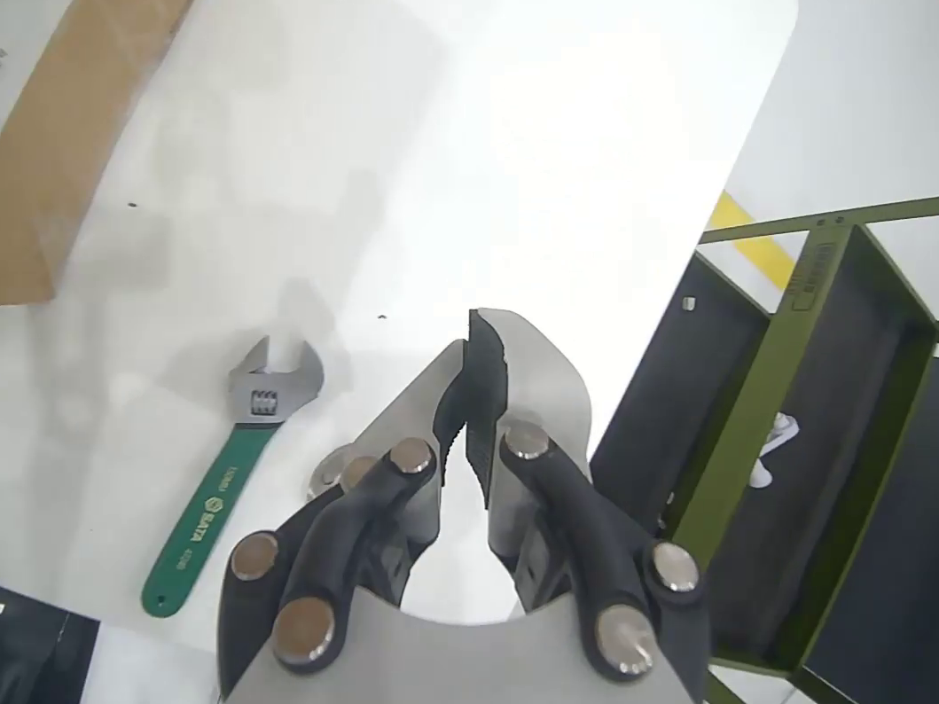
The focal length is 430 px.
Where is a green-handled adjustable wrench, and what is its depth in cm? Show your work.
Location: (263, 399)
Endpoints: (143, 588), (280, 372)
Apparent size = sqrt((280 - 143)**2 + (588 - 372)**2) = 256 px
Physical size ~ 12.7 cm
Distance from the camera = focal length * physical size / apparent size = 430 * 12.7 / 256 = 21.3 cm
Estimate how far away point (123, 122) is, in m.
0.183
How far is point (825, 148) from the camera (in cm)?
121.8
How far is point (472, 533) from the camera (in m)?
0.259
